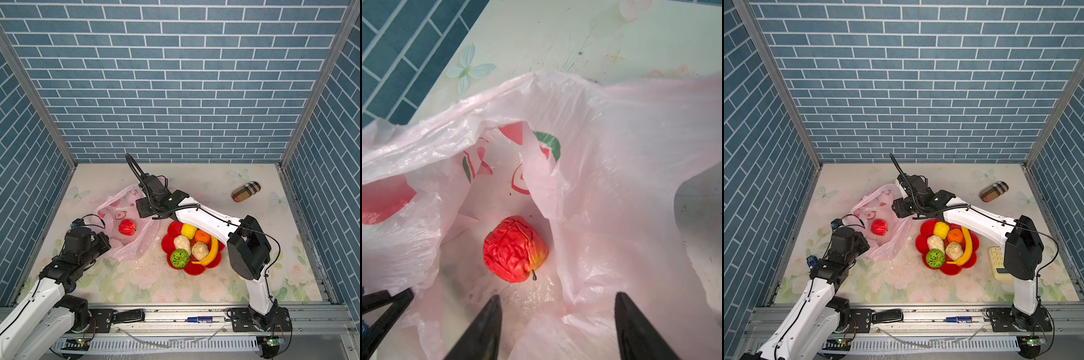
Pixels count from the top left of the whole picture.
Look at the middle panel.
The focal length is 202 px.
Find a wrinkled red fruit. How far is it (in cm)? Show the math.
Pixel: (515, 248)
Opposite edges: (493, 230), (534, 271)
Span in the image = √((534 - 493)² + (271 - 230)²) = 58 px
True span ≈ 6.5 cm
Distance from the camera = focal length × true span / span in the image = 202 × 6.5 / 58 = 22.6 cm
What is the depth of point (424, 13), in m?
0.408
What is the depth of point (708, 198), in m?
0.235
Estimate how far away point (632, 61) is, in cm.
31.4
